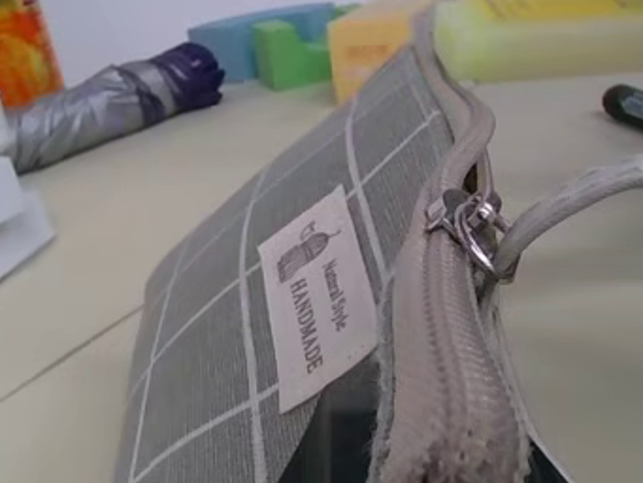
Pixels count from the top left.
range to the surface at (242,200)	20.6 cm.
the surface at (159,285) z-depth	22.3 cm.
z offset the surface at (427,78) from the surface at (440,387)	10.9 cm.
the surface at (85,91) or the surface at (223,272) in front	The surface at (223,272).
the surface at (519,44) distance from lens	18.4 cm.
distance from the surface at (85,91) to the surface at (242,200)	38.9 cm.
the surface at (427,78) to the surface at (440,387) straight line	12.1 cm.
